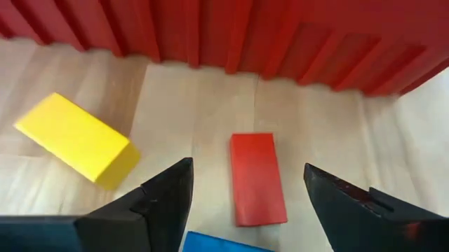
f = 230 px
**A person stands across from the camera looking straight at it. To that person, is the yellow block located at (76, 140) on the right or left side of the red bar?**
right

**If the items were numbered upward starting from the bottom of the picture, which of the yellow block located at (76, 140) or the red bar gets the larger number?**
the yellow block

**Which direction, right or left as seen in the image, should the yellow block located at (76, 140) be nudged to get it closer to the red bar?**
right

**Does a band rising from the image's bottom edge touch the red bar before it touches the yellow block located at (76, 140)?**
yes

